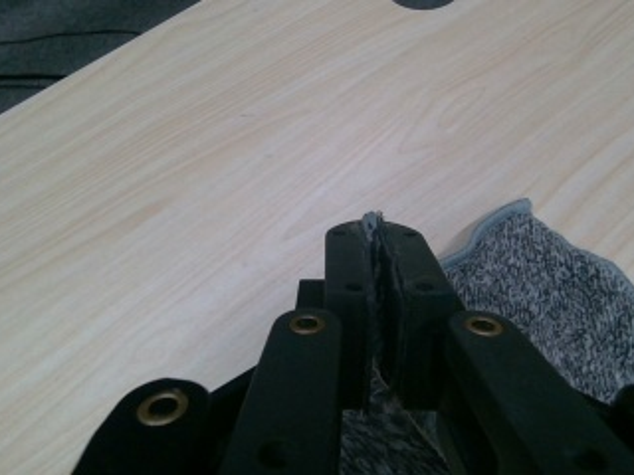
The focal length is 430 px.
Query: Which would the camera see as farther away: pixel (104, 349) or pixel (258, 159)? Answer in JSON.
Result: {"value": "pixel (258, 159)"}
Query: Which would the camera see as farther away: pixel (617, 101) or pixel (0, 440)? Answer in JSON.
Result: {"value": "pixel (617, 101)"}
Query: Which would the camera see as farther away: pixel (165, 137) or pixel (151, 297)? Answer in JSON.
Result: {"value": "pixel (165, 137)"}
Query: Along the viewing direction, how far away is pixel (419, 204) (centimeters)? Answer in JSON.
Result: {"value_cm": 20.5}
